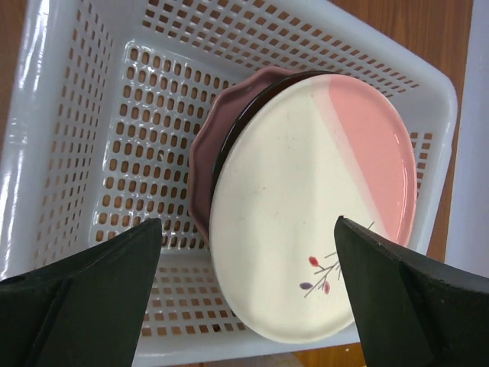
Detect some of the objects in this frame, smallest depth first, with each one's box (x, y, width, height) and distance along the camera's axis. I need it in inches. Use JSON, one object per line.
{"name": "black plate", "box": [211, 70, 124, 126], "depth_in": 8.3}
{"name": "white plastic basket", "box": [0, 0, 457, 365], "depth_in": 9.7}
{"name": "pink scalloped plate", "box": [189, 67, 106, 174], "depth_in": 9.7}

